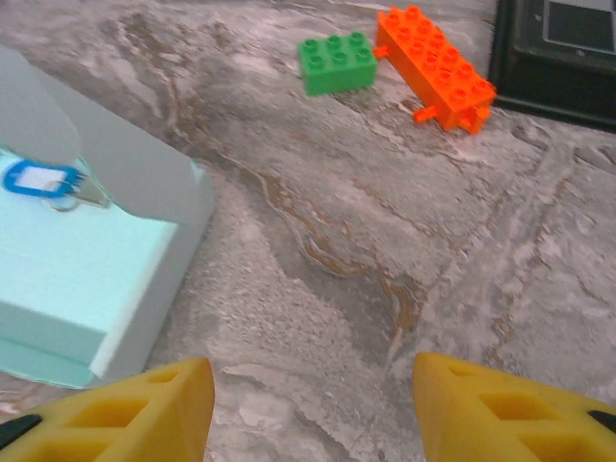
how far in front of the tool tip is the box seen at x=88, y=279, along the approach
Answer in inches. 3.9 in
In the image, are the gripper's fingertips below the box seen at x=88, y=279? yes
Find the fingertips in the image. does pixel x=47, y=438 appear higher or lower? lower
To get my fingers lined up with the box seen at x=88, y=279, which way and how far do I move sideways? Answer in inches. 4.7 in to the left
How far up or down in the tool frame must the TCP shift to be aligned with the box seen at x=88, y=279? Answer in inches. 1.4 in down
